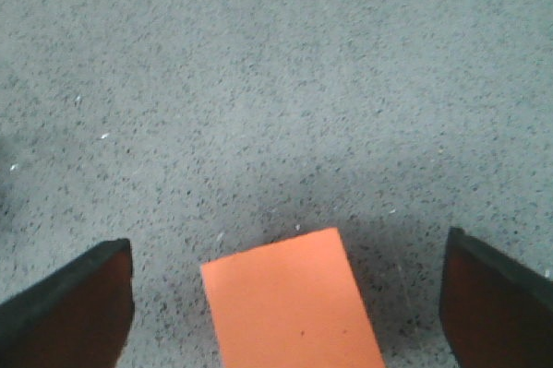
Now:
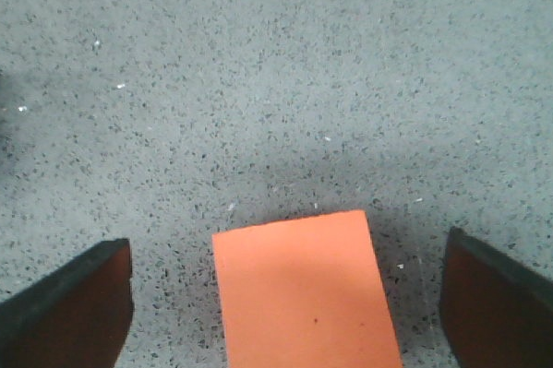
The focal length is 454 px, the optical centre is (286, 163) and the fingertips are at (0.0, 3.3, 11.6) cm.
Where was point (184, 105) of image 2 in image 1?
[165, 147]
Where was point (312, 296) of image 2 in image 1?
[297, 311]
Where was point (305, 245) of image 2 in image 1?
[286, 265]
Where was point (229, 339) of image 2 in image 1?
[225, 359]
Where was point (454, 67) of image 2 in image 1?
[412, 85]
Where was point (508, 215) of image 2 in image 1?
[476, 216]
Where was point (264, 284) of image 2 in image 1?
[252, 304]
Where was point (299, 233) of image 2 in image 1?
[280, 255]
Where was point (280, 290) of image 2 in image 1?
[267, 308]
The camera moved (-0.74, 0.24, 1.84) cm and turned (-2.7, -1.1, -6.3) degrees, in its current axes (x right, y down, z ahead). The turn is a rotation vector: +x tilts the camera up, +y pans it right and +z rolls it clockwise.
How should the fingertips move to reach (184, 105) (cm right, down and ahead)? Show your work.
In image 1: (165, 147)
Lens distortion: small
Corrected for the turn = (165, 147) rotated by (2.7, 1.1, 6.3) degrees = (178, 113)
Shift in y = 113 - 105 = 8 px, too small to triangulate
Depth: about 25.7 cm
Right of the camera = (x - centre x) * depth / focal length = (184 - 286) * 25.7 / 454 = -5.8 cm
Down from the camera = (y - centre y) * depth / focal length = (105 - 163) * 25.7 / 454 = -3.3 cm
Offset = (right, down, depth) - fingertips = (-5.8, -3.3, 25.7) - (0.0, 3.3, 11.6) = (-5.8, -6.6, 14.1) cm
If I closed now, would that point be between the fingertips? no
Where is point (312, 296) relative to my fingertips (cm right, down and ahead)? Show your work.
In image 1: (297, 311)
Lens distortion: small
Corrected for the turn = (297, 311) rotated by (2.7, 1.1, 6.3) degrees = (291, 289)
Shift in x = 291 - 312 = -21 px
Pixels from centre = 291 - 286 = 5 px
Depth = (focal length * move right - pixels from centre * move ahead) / shift = (454 * (-0.74) - 5 * 1.84) / (-21) = (-335.96 - 9.2) / (-21) = -345.16 / (-21) = 16.4 cm
Right of the camera = (x - centre x) * depth / focal length = (312 - 286) * 16.4 / 454 = 0.9 cm
Down from the camera = (y - centre y) * depth / focal length = (296 - 163) * 16.4 / 454 = 4.8 cm
Offset = (right, down, depth) - fingertips = (0.9, 4.8, 16.4) - (0.0, 3.3, 11.6) = (0.9, 1.5, 4.8) cm
If I closed now, would that point be between the fingertips? no
